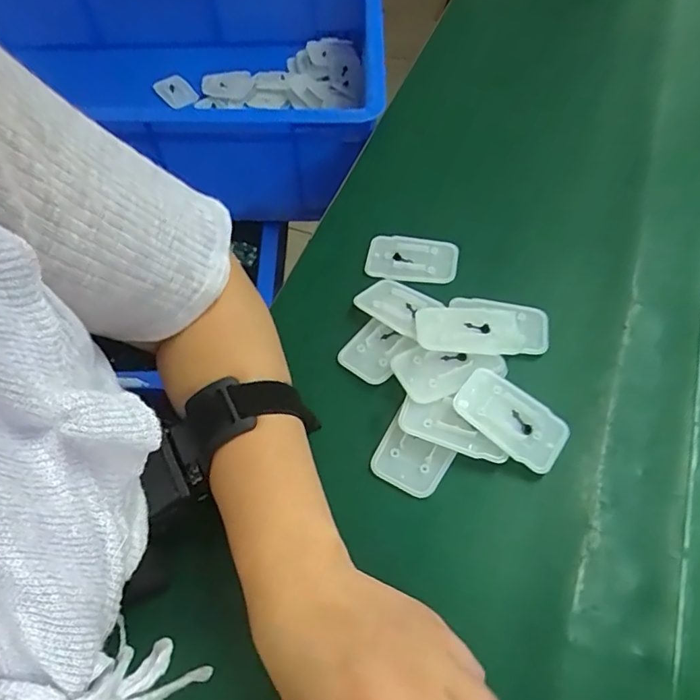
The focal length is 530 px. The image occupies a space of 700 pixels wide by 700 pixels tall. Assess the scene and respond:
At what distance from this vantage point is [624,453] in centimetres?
31.8

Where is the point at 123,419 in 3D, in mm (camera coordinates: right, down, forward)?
(-82, 26, 191)

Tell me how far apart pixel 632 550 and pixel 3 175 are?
338mm

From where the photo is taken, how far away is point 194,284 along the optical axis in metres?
0.285

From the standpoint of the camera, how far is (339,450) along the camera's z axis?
0.337m

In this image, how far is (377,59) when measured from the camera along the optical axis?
582 millimetres

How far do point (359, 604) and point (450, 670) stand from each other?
4.7 centimetres

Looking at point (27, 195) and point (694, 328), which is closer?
point (27, 195)

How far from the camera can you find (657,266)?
393 millimetres

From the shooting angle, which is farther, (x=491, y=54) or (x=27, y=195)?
(x=491, y=54)

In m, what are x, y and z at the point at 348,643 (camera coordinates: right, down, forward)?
(0.000, 0.124, 0.218)

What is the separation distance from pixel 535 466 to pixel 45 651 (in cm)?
25.8

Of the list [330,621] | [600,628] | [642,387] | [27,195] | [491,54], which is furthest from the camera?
[491,54]

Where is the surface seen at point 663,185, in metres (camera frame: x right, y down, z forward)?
(0.258, -0.135, 0.446)

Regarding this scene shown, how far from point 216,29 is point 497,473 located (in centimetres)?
74.2

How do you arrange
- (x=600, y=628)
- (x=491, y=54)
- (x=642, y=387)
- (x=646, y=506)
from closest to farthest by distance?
(x=600, y=628) → (x=646, y=506) → (x=642, y=387) → (x=491, y=54)

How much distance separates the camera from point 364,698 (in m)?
0.202

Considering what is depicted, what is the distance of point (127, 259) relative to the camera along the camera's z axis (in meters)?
0.244

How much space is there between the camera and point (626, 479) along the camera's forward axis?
1.018 ft

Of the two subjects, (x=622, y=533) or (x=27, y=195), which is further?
(x=622, y=533)

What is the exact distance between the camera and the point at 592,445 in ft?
1.057

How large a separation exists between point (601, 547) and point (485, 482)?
0.070 metres

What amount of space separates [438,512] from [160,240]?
214 millimetres
